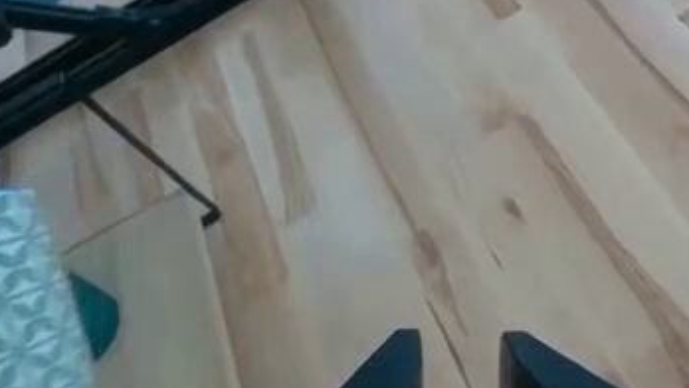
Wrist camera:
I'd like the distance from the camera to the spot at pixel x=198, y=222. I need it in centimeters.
51.2 cm
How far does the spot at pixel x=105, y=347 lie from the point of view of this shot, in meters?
0.479 m
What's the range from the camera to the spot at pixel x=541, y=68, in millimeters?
503 mm
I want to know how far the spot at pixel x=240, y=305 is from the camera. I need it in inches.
19.9 in
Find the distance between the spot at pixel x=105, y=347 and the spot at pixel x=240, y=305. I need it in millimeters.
99 mm
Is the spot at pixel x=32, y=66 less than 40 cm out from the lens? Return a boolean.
false
